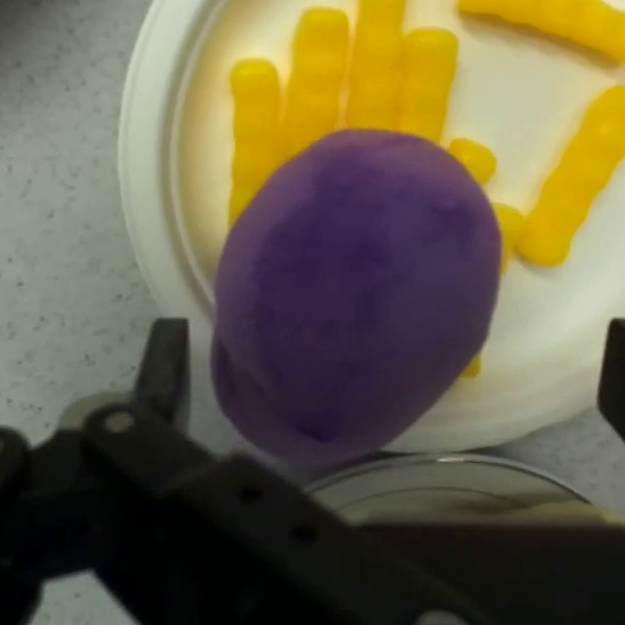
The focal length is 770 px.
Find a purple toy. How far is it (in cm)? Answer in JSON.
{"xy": [356, 283], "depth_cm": 14.6}
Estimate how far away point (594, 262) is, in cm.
22.2
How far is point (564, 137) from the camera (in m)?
0.21
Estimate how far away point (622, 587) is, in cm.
8.5
